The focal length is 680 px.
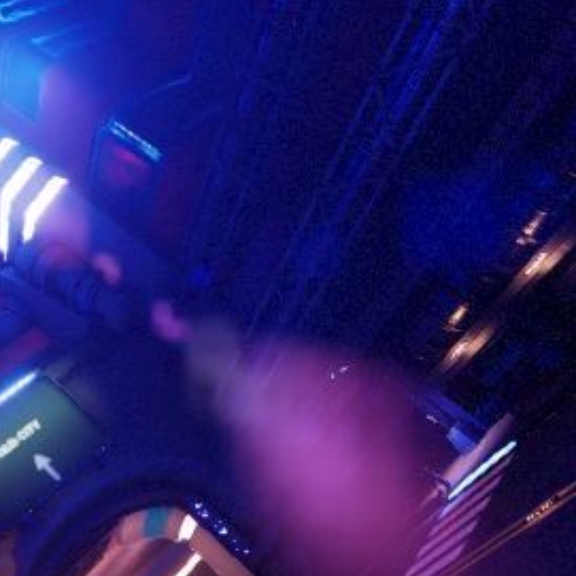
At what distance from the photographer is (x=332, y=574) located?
114 feet

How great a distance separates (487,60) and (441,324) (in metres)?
10.6

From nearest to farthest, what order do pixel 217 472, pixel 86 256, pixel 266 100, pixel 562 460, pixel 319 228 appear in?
pixel 562 460 → pixel 319 228 → pixel 266 100 → pixel 217 472 → pixel 86 256

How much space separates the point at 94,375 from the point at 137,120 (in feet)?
50.2

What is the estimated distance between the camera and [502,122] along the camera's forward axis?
24476 mm

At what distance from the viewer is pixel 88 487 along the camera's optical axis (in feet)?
108

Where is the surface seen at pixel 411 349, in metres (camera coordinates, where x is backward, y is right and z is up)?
(-31.05, 4.83, -2.64)

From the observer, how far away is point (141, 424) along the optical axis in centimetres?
3658

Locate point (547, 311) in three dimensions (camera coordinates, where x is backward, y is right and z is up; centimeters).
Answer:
(-2752, 891, -85)

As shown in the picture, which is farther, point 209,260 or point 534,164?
point 209,260

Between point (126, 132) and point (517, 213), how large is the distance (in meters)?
22.9

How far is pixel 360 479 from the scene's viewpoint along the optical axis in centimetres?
3726

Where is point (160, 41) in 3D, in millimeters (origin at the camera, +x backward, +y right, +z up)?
(-44296, -8691, 16328)

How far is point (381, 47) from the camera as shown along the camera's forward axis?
37.6 m

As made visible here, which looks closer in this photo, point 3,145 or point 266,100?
point 266,100

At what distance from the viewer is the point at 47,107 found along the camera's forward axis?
41.3 metres

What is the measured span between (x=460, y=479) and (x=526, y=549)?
37.7ft

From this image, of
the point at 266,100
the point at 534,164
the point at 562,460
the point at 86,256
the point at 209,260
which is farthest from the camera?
the point at 86,256

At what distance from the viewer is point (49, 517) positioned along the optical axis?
31236mm

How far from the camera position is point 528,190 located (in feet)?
82.3

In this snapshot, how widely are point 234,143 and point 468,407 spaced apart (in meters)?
15.6

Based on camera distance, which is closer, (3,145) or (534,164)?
(534,164)

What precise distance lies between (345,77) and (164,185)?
11.6m
